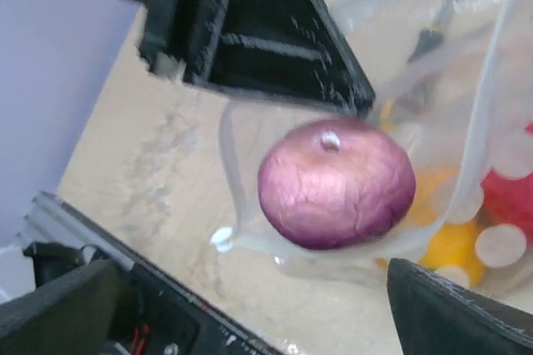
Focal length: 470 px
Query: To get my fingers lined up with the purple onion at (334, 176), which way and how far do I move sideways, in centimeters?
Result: right 3.8cm
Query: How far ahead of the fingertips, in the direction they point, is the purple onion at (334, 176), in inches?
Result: about 2.5in
